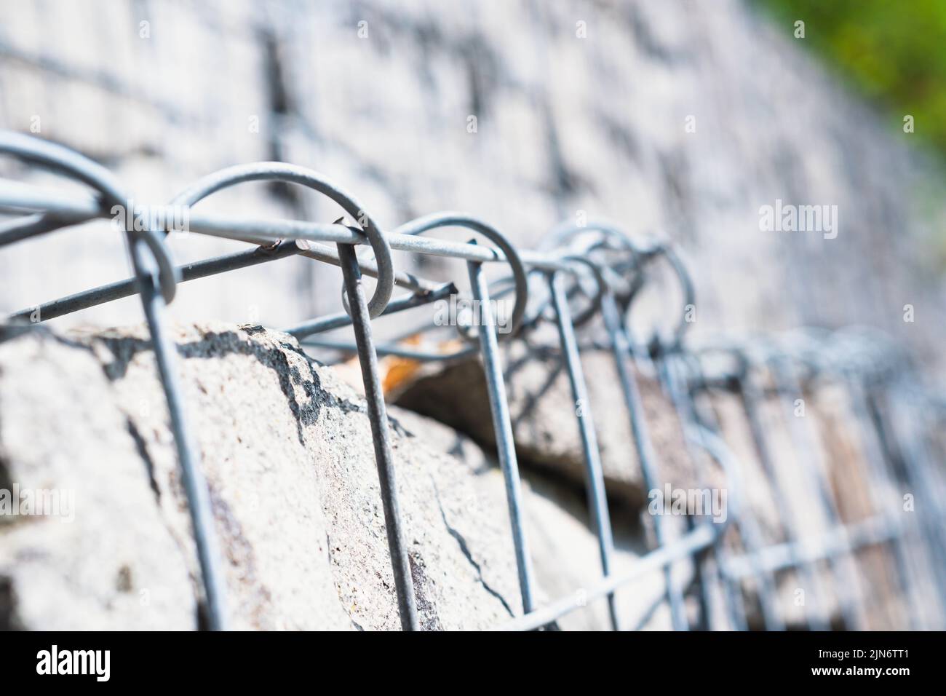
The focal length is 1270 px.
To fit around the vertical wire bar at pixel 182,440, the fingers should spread 0.4 centimeters.
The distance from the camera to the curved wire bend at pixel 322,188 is 37.2 centimeters.
